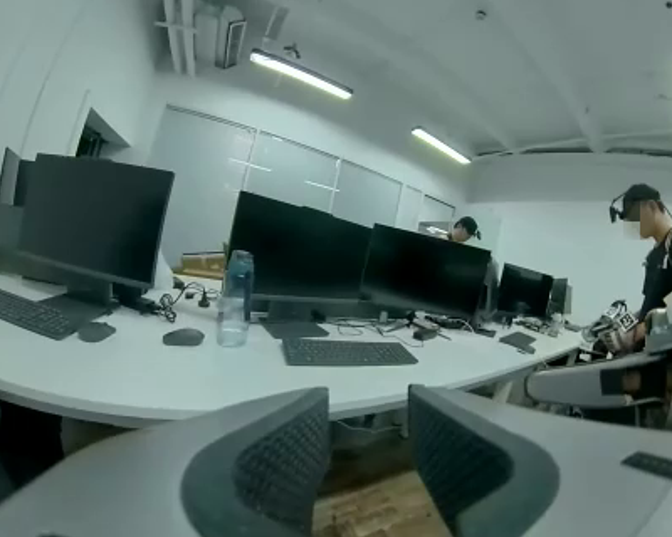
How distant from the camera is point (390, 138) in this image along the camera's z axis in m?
3.688

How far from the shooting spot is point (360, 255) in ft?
3.332

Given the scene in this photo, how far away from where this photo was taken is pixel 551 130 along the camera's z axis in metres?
2.709

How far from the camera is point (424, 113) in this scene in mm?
3573

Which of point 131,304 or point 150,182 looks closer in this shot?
point 150,182

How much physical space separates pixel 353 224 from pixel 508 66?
3055 mm

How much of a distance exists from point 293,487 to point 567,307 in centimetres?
258.8

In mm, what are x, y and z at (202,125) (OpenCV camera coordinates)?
(-1635, -1712, 2677)

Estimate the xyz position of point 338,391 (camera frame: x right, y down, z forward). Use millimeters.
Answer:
(2, 280, 543)

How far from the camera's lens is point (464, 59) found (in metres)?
2.228

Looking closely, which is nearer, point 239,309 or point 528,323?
point 239,309

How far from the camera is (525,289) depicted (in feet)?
5.651

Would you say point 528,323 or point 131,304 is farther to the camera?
point 528,323

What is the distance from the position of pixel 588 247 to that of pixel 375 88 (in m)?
3.926

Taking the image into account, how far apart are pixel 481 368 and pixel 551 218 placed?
368.3cm

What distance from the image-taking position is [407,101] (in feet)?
11.198

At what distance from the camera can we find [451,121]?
3.549 m
